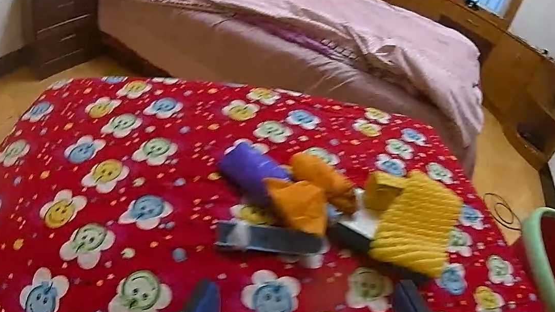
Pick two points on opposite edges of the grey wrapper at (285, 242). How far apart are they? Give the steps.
Actual span ≈ 7.5 cm
Edges: (217, 231), (324, 249)
Apparent span = √((324 - 217)² + (249 - 231)²) = 109 px
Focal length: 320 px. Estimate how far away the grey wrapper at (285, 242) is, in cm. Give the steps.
Distance = focal length · actual span / apparent span = 320 · 7.5 / 109 = 22.0 cm
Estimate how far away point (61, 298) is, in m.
0.15
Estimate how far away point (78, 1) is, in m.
1.03
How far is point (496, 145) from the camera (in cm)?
207.8
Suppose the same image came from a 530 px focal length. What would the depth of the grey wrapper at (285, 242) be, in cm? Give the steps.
Distance = focal length · actual span / apparent span = 530 · 7.5 / 109 = 36.5 cm
